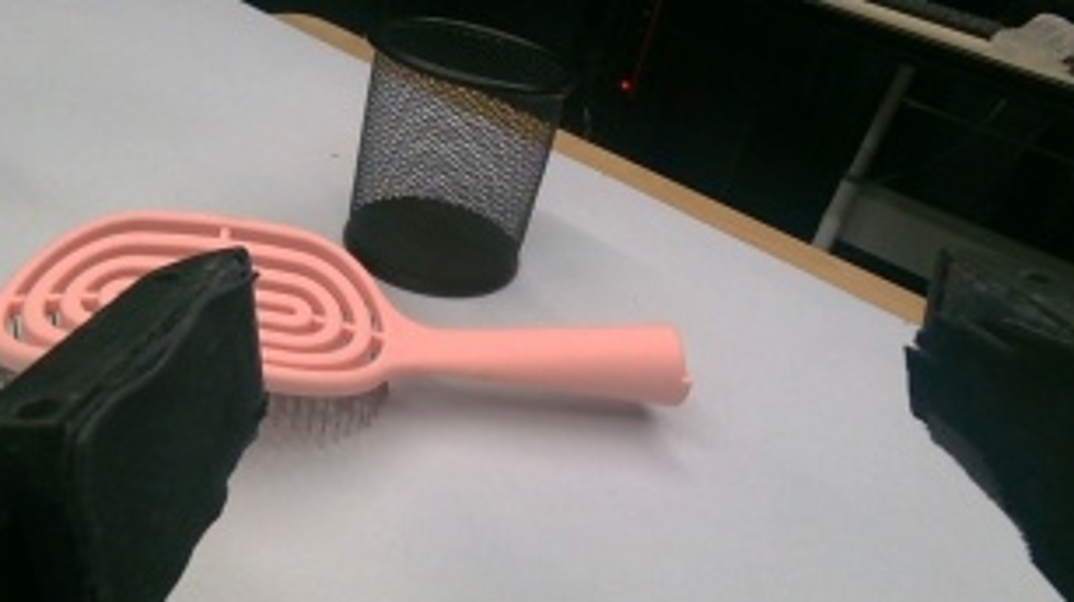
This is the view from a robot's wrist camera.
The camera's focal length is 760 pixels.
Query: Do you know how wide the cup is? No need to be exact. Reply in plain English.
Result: Looks like 8 cm.
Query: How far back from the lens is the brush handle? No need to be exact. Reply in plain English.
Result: Somewhere near 26 cm.
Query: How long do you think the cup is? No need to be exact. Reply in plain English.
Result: Roughly 12 cm.
